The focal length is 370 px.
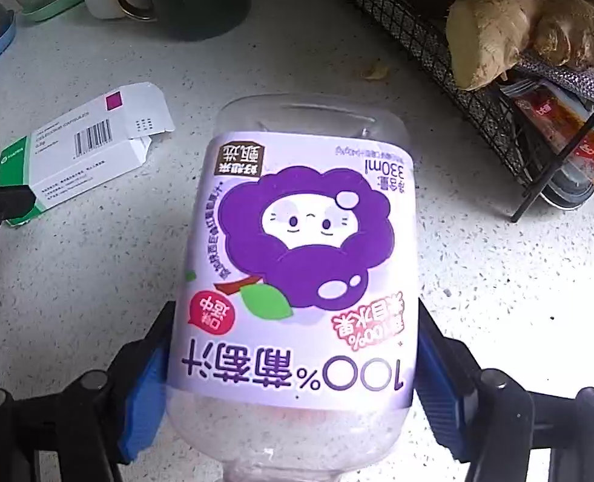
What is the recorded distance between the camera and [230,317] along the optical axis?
0.084 meters

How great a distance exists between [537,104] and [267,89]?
0.601 feet

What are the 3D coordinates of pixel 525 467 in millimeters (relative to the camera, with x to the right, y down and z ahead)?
(41, 43, 49)

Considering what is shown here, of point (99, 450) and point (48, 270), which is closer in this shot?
point (99, 450)

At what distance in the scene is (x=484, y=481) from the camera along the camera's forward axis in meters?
0.048

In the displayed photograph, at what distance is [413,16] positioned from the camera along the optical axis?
21.8 centimetres

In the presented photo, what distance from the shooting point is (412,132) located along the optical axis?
22.9cm

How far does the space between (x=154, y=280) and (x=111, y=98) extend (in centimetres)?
13.9

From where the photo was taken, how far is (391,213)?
0.085 meters

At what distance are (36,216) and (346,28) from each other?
0.963 feet

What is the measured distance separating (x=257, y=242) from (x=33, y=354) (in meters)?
0.190

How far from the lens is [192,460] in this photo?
154 millimetres

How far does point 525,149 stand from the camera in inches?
7.33

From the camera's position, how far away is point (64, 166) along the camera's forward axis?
0.205 metres

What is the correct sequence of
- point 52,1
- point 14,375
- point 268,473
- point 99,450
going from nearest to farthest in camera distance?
1. point 99,450
2. point 268,473
3. point 14,375
4. point 52,1

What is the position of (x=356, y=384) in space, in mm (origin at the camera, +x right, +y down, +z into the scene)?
(13, 32, 78)

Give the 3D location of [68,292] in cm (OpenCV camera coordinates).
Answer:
(-13.9, 3.4, 19.3)

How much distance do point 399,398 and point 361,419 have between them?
11 mm

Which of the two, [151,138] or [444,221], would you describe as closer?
[444,221]

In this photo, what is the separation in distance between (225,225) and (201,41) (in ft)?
0.891

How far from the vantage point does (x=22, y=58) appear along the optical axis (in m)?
0.313

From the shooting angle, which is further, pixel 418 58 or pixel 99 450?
pixel 418 58

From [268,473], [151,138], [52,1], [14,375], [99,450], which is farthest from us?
[52,1]
